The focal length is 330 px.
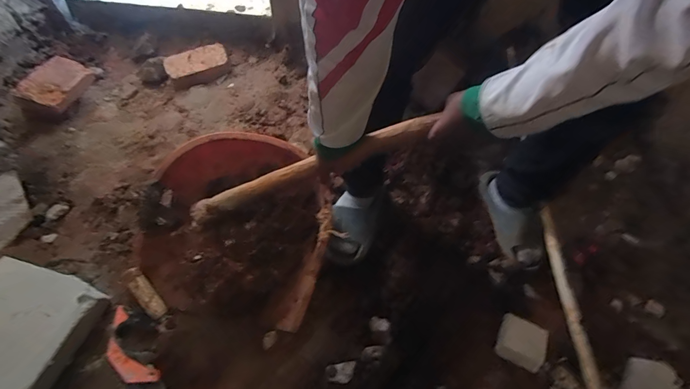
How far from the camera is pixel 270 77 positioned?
1.082 meters

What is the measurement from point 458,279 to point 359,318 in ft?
0.794

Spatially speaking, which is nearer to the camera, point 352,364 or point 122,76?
point 352,364

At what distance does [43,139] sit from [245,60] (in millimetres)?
619

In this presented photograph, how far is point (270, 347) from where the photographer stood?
2.287 feet

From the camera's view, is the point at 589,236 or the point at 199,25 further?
the point at 199,25

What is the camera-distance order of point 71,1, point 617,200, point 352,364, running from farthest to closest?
point 71,1 > point 617,200 > point 352,364

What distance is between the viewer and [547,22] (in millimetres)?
989

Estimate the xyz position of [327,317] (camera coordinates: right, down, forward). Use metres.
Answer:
(-0.040, 0.275, 0.744)

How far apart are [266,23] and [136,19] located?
445 millimetres

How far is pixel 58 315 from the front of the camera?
2.078ft

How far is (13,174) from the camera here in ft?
2.770

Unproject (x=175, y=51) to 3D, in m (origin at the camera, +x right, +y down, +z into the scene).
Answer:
(-0.562, -0.473, 1.101)

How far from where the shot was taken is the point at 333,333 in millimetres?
729

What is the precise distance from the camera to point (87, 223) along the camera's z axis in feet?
2.767

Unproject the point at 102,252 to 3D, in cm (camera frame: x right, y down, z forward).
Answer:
(-57.5, 13.8, 78.5)

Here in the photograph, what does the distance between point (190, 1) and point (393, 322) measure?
1.179m

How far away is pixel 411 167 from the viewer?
2.998 ft

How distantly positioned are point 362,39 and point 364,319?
0.599 m

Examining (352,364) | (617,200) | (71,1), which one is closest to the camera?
(352,364)

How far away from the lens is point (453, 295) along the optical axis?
0.746 meters

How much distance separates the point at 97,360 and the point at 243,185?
46.6 centimetres

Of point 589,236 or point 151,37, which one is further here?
point 151,37
